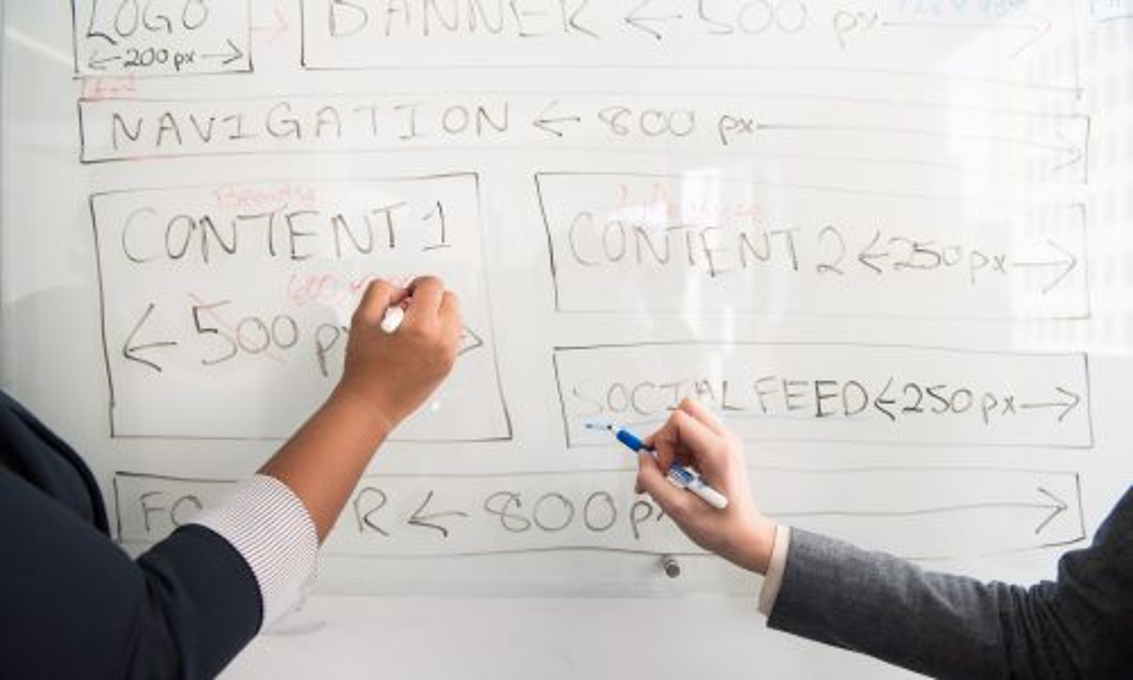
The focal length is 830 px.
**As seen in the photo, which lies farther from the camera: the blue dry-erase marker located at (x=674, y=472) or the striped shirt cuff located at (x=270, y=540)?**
blue dry-erase marker

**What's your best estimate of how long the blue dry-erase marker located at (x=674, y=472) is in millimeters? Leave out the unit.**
130

